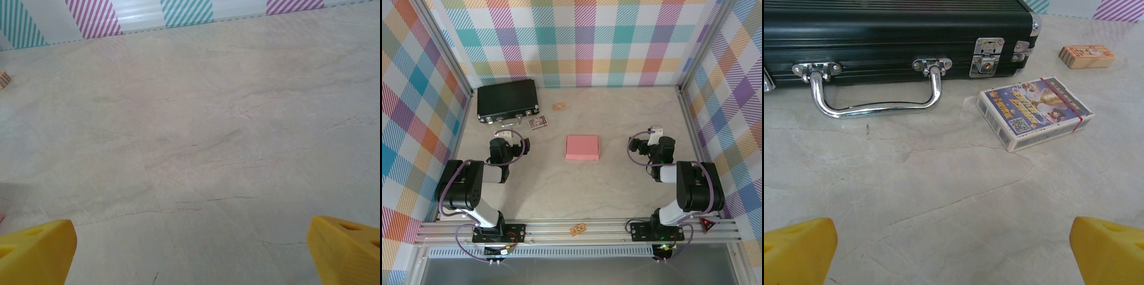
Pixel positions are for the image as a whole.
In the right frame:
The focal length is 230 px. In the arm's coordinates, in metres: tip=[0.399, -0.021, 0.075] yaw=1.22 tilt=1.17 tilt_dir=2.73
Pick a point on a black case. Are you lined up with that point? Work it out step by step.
Black case: at (894, 29)
Spot straight below the gripper: (940, 266)
Offset right in the image ~ -0.044 m
Offset up in the image ~ 0.150 m
Image right, in the arm's axes = (cos(yaw), sin(yaw)) = (cos(1.22), sin(1.22)) = (0.344, 0.939)
Image up, in the arm's axes = (-sin(yaw), cos(yaw)) = (-0.939, 0.344)
Move = offset right * image right + offset up * image up = -0.044 * (0.344, 0.939) + 0.150 * (-0.939, 0.344) = (-0.156, 0.010) m
Goal = tip + move = (0.399, -0.021) + (-0.156, 0.010) = (0.243, -0.011) m
Length of the move = sqrt((-0.156)**2 + 0.010**2) = 0.156 m
Lined up (within 0.02 m)? 0.156 >= 0.02, so no
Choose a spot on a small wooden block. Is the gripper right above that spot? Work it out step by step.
Small wooden block: at (1086, 56)
Spot straight below the gripper: (940, 266)
Offset right in the image ~ 0.171 m
Offset up in the image ~ 0.226 m
Image right, in the arm's axes = (cos(yaw), sin(yaw)) = (cos(1.22), sin(1.22)) = (0.344, 0.939)
Image up, in the arm's axes = (-sin(yaw), cos(yaw)) = (-0.939, 0.344)
Move = offset right * image right + offset up * image up = 0.171 * (0.344, 0.939) + 0.226 * (-0.939, 0.344) = (-0.153, 0.238) m
Goal = tip + move = (0.399, -0.021) + (-0.153, 0.238) = (0.246, 0.217) m
Length of the move = sqrt((-0.153)**2 + 0.238**2) = 0.283 m
Lined up (within 0.02 m)? 0.283 >= 0.02, so no
